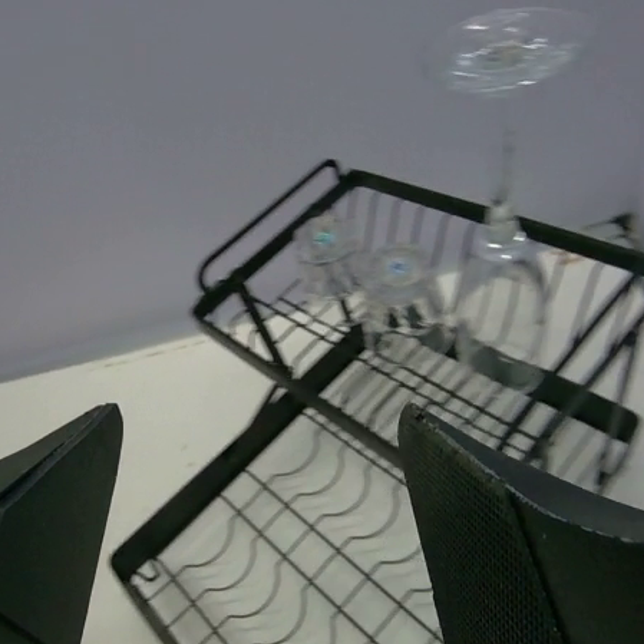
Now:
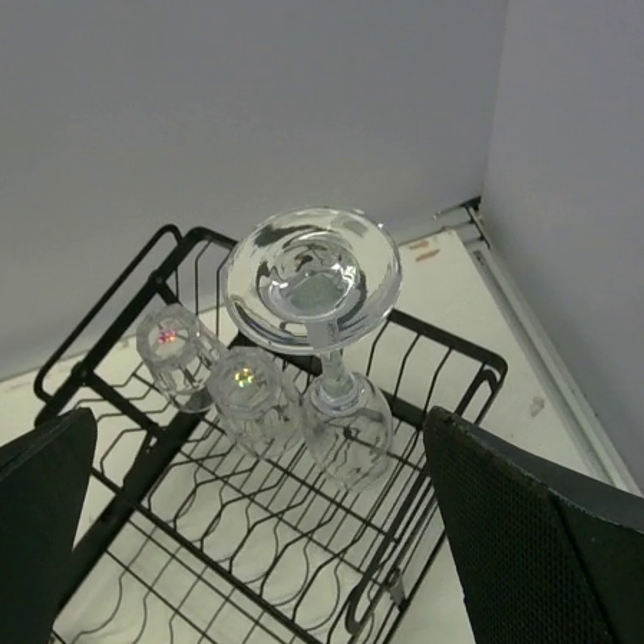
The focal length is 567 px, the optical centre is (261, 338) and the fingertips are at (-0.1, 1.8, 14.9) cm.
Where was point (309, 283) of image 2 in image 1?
[498, 54]
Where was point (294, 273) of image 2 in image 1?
[487, 47]
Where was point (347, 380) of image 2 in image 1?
[512, 226]
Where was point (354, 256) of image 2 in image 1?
[546, 31]
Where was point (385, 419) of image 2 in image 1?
[542, 279]
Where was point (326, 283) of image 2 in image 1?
[514, 55]
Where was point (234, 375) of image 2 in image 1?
[387, 261]
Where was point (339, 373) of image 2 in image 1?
[505, 218]
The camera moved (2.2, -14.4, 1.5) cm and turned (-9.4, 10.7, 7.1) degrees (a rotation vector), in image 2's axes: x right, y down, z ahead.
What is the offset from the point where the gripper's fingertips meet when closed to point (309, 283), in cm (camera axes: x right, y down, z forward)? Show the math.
Match in image 1: (498, 54)
Lens distortion: small
Without the rotation = (498, 54) rotated by (9.4, -10.7, -7.1) degrees = (356, -76)
Disparity in y = -76 - 283 = -359 px
Pixels from centre = -76 - 338 = -414 px
Depth = (focal length · move down - pixels from centre · move ahead) / disparity = (567 · (-14.4) - (-414) · 1.5) / (-359) = (-8164.8 - (-621)) / (-359) = -7543.8 / (-359) = 21.0 cm
Right of the camera = (x - centre x) · depth / focal length = (309 - 261) · 21.0 / 567 = 1.8 cm
Down from the camera = (y - centre y) · depth / focal length = (283 - 338) · 21.0 / 567 = -2.0 cm
From the fingertips = (right, down, depth) - fingertips = (1.8, -2.0, 21.0) - (-0.1, 1.8, 14.9) = (1.9, -3.8, 6.1) cm
Would the fingertips close on that exact spot? no
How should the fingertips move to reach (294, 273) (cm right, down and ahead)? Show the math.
Match in image 1: (487, 47)
Lens distortion: small
Without the rotation = (487, 47) rotated by (9.4, -10.7, -7.1) degrees = (344, -85)
Disparity in y = -85 - 273 = -358 px
Pixels from centre = -85 - 338 = -423 px
Depth = (focal length · move down - pixels from centre · move ahead) / disparity = (567 · (-14.4) - (-423) · 1.5) / (-358) = (-8164.8 - (-634.5)) / (-358) = -7530.3 / (-358) = 21.0 cm
Right of the camera = (x - centre x) · depth / focal length = (294 - 261) · 21.0 / 567 = 1.2 cm
Down from the camera = (y - centre y) · depth / focal length = (273 - 338) · 21.0 / 567 = -2.4 cm
From the fingertips = (right, down, depth) - fingertips = (1.2, -2.4, 21.0) - (-0.1, 1.8, 14.9) = (1.3, -4.2, 6.1) cm
Would the fingertips close on that exact spot? no
